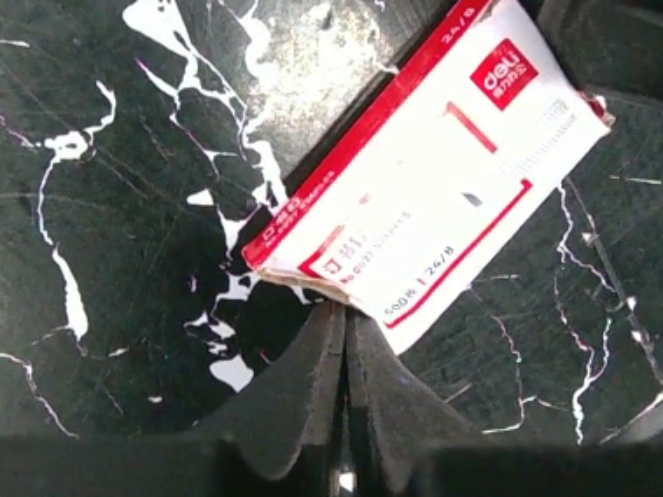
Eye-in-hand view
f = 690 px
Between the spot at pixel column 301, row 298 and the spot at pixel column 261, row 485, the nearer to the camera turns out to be the spot at pixel column 261, row 485.
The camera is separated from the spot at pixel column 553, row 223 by 15.7cm.
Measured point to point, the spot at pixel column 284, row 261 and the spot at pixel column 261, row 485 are 9.2cm apart.
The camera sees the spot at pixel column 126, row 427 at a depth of 14.9cm.
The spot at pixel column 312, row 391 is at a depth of 9.4cm.
